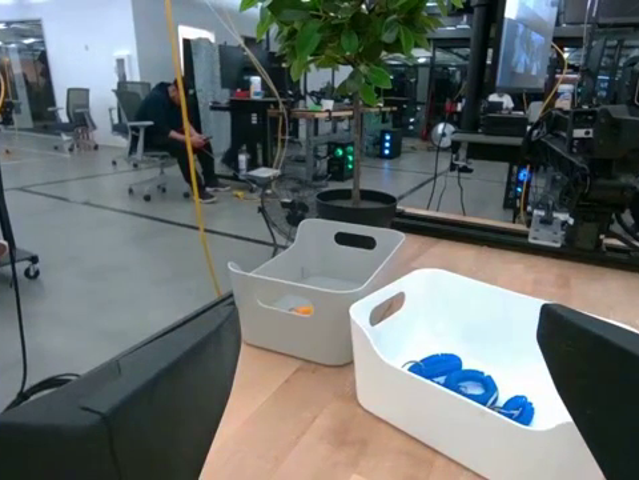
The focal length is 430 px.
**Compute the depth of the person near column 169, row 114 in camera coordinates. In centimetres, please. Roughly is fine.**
approx. 371 centimetres

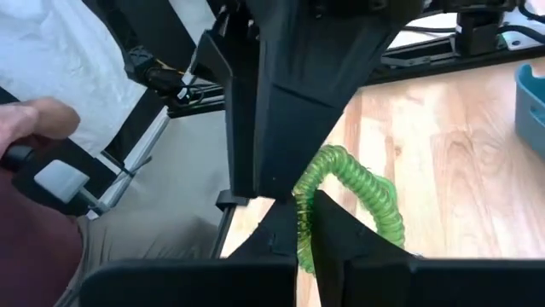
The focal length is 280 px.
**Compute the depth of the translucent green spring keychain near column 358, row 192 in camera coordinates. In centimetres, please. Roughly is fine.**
approx. 12 centimetres

